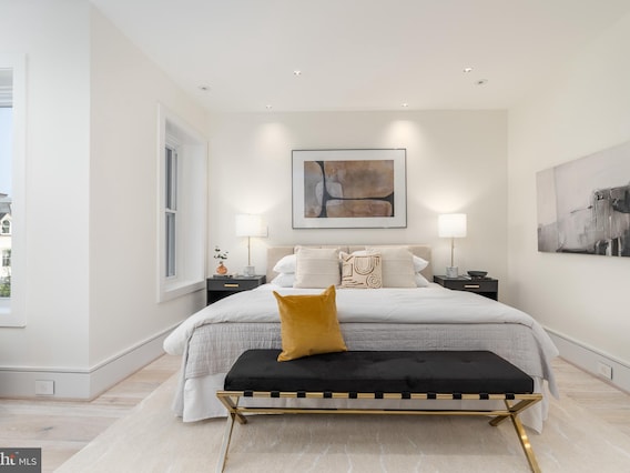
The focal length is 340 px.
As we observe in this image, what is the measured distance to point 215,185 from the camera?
447cm

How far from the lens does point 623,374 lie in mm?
2522

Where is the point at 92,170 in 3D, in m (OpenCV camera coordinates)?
(-1.58, -0.47, 2.47)

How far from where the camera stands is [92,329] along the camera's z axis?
2455mm

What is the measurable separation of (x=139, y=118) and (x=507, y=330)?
329 centimetres

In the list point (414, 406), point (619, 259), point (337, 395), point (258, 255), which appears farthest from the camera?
point (258, 255)

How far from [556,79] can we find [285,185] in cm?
309

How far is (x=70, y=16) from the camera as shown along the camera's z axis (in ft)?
8.02

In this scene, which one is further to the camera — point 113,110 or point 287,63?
point 287,63

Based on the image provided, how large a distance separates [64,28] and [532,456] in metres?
3.87

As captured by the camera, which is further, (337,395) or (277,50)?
(277,50)

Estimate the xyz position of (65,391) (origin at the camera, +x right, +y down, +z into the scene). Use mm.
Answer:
(-1732, 1078, 2418)

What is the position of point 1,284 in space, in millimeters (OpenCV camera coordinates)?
(-2434, 376, 2707)

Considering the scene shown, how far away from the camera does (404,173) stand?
434 centimetres

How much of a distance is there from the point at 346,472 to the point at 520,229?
350 centimetres

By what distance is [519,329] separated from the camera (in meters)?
2.07

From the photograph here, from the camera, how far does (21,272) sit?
2.41 meters

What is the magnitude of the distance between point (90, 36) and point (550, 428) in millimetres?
3957

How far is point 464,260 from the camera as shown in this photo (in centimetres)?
430

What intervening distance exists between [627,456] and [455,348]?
945 millimetres

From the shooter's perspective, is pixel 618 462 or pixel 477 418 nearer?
pixel 618 462

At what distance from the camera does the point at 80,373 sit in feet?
7.92

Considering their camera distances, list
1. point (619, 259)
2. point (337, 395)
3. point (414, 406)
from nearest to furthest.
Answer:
1. point (337, 395)
2. point (414, 406)
3. point (619, 259)
